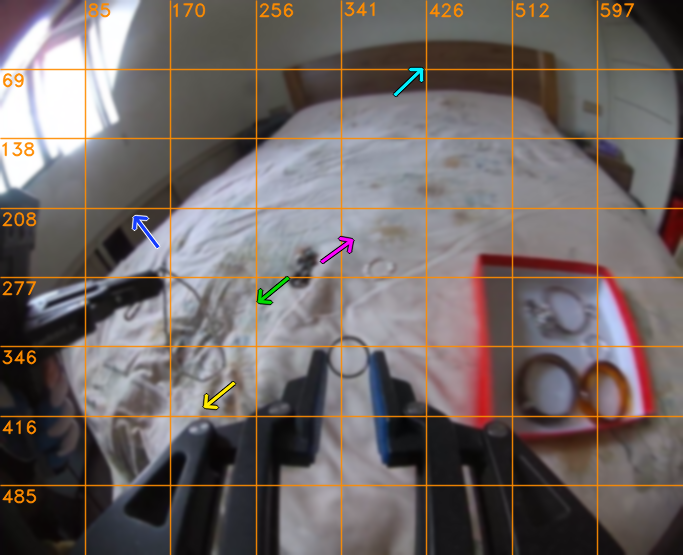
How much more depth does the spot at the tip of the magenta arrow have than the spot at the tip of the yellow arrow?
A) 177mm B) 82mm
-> A
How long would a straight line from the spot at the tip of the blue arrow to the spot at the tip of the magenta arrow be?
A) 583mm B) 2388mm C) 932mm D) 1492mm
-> D
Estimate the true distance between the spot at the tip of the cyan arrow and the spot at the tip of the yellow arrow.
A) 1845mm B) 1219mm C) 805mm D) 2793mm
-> A
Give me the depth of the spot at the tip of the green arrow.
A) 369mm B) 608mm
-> A
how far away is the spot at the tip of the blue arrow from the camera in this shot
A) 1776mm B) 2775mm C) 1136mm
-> C
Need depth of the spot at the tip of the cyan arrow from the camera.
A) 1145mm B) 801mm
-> A
